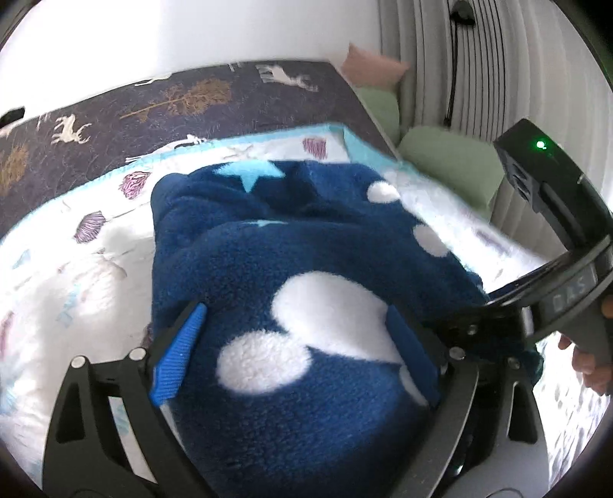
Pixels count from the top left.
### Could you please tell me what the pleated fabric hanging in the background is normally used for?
Covering a window

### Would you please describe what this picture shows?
A gripper with black jaws and blue pads is holding a bunched-up dark blue fleece item with white spots and light blue stars above a bed with patterned covers, and part of a person's hand is visible at the right.

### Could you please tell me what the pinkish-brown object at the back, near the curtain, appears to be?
It appears to be a cushion or pillow.

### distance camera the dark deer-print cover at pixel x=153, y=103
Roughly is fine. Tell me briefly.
Roughly 66 centimeters.

